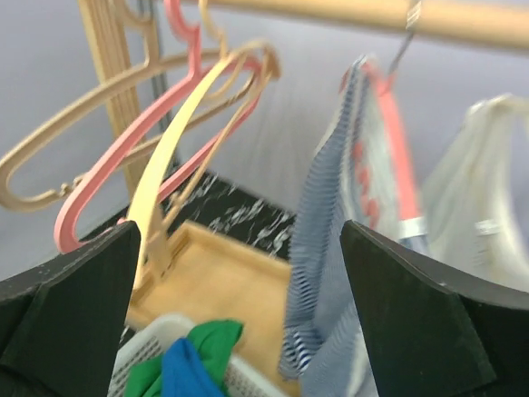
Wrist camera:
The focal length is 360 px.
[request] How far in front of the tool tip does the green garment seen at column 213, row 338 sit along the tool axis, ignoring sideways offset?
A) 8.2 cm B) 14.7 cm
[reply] A)
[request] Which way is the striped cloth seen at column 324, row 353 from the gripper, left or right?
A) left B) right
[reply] B)
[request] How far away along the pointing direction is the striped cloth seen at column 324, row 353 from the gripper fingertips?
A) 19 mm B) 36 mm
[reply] A)
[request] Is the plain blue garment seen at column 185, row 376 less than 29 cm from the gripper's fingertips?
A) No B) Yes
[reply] A)
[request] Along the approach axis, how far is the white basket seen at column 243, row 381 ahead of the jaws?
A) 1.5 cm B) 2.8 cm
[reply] B)
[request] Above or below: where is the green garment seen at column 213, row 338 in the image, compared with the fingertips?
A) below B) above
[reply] A)
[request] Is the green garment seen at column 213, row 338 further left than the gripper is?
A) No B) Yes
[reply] B)
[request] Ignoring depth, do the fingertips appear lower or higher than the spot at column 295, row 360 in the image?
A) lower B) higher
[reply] B)
